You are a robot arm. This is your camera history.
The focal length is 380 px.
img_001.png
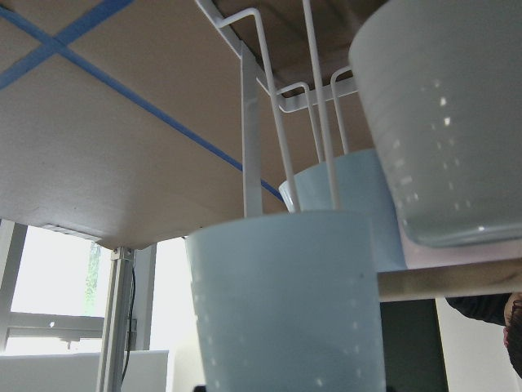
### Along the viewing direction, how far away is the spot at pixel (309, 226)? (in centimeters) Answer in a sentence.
It's roughly 10.1 centimeters from the lens.

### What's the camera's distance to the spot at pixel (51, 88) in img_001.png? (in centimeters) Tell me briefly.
About 29.7 centimeters from the camera.

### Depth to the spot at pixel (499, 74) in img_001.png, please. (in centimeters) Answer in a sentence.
It's roughly 11.4 centimeters from the lens.

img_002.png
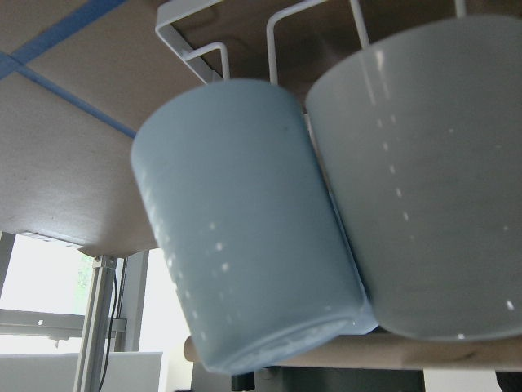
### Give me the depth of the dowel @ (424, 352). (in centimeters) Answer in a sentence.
That's 14.2 centimeters.

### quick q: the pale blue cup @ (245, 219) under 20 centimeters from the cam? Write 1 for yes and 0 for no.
1

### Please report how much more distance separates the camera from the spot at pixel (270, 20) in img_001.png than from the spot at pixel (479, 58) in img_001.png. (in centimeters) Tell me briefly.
12.3 centimeters behind.

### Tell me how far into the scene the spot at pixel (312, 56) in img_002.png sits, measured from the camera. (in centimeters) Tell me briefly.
23.3 centimeters or so.

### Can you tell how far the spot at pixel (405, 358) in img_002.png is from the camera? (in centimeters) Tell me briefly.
Maybe 14.5 centimeters.

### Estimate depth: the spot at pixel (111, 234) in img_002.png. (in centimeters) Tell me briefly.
Depth: 59.9 centimeters.

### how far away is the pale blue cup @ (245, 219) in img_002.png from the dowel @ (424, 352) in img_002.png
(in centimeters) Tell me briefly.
Best guess: 8.7 centimeters.

